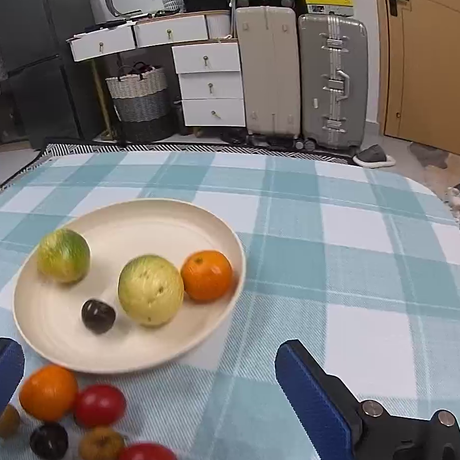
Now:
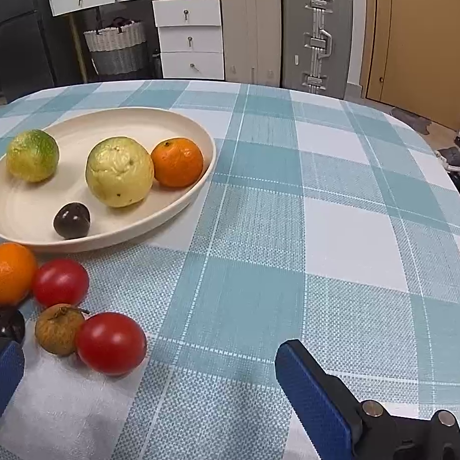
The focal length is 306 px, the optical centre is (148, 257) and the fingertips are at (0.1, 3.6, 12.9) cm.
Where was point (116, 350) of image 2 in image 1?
out of view
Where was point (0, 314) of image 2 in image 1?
[46, 431]
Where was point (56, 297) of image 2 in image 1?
[97, 420]
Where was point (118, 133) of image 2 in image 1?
[146, 236]
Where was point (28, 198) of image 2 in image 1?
[61, 298]
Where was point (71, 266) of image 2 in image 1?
[110, 392]
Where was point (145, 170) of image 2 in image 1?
[175, 293]
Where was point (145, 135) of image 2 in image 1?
[173, 240]
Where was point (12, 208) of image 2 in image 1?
[46, 310]
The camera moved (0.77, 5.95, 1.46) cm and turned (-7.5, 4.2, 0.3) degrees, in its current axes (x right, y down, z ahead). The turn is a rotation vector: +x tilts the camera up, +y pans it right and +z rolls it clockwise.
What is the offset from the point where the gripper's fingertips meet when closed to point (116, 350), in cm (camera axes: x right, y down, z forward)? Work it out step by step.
In image 1: out of view, so can't triangulate
Depth ≈ 13.7 cm
Right of the camera ≈ -1.5 cm
Down from the camera ≈ 4.3 cm
From the fingertips = (right, down, depth) - fingertips = (-1.5, 4.3, 13.7) - (0.1, 3.6, 12.9) = (-1.6, 0.7, 0.8) cm
Would the fingertips close on that exact spot? maybe
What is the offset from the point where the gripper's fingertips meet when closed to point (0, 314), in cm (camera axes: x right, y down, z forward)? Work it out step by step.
In image 1: (46, 431)
Lens distortion: too large to triangulate
Depth ≈ 16.1 cm
Right of the camera ≈ -8.6 cm
Down from the camera ≈ 3.3 cm
From the fingertips = (right, down, depth) - fingertips = (-8.6, 3.3, 16.1) - (0.1, 3.6, 12.9) = (-8.7, -0.3, 3.2) cm
Would the fingertips close on that exact spot? no
